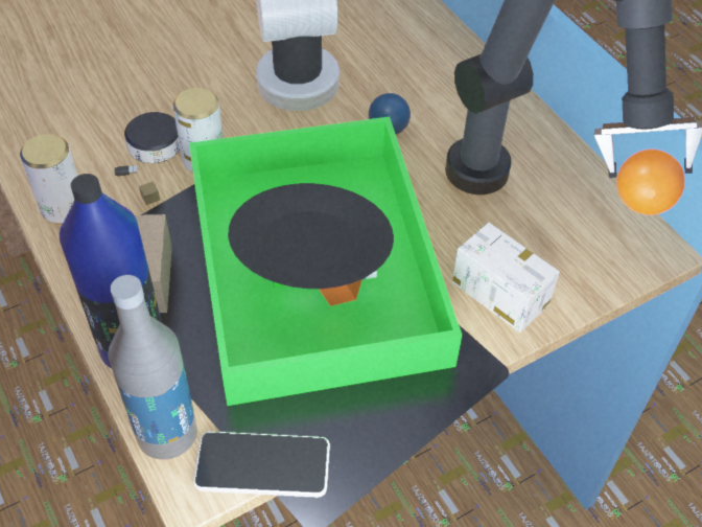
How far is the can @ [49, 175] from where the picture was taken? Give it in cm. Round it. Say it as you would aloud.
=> one hundred thirty centimetres
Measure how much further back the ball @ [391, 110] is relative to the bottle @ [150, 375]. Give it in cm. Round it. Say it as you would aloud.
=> forty-five centimetres
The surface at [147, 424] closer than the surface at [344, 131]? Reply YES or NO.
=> YES
